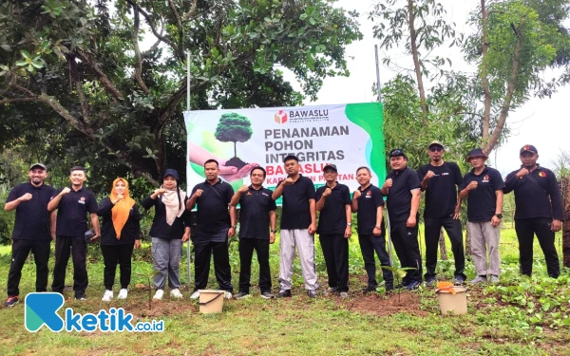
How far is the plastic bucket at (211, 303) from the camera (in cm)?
477.0
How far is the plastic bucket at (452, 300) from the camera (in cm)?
443.0
